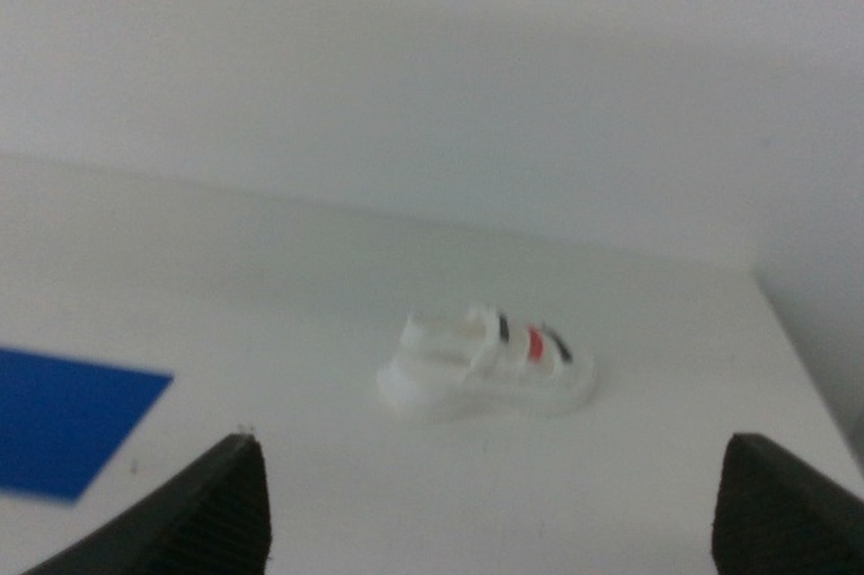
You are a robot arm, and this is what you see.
Before the grasp: does the shoe near (483, 367) fit within a 13 cm grip aperture? Reply YES or NO.
Answer:
YES
how far between the mat near (31, 414) and the shoe near (483, 367)
Answer in centimeters.
Answer:
23.2 cm
Determine the length of the shoe near (483, 367). Answer in centimeters.
Answer:
12.9 cm
The mat near (31, 414) is how far from the camera? Answer in centimeters.
Answer:
36.8 cm
